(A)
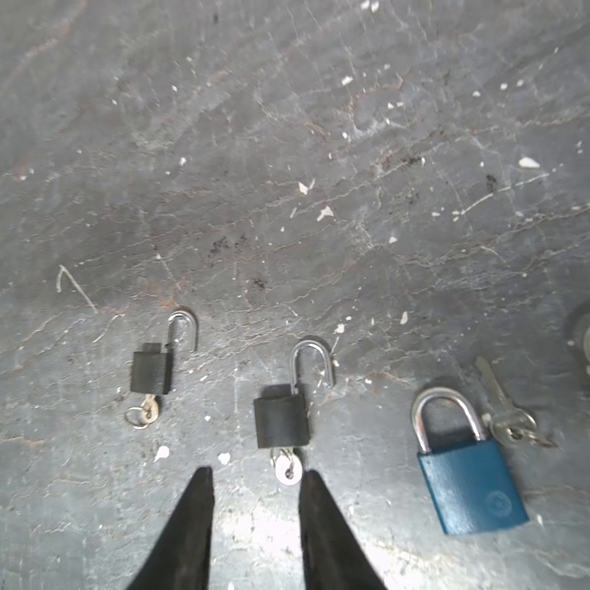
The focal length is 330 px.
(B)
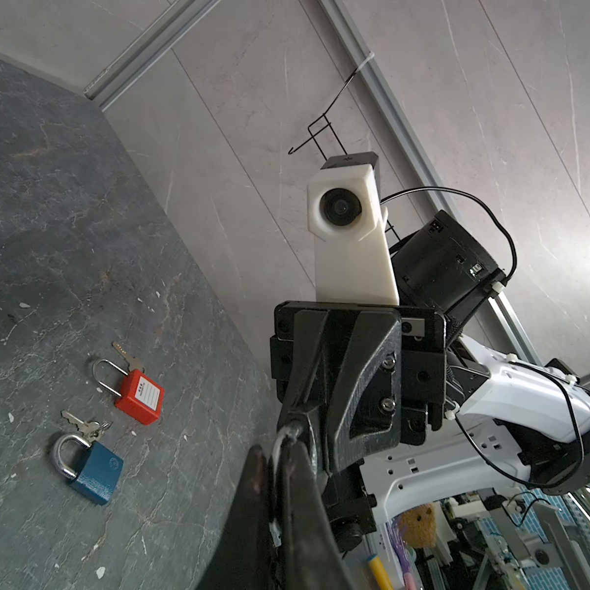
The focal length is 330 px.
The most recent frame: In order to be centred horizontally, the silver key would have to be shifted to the right.
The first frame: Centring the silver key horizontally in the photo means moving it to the left.
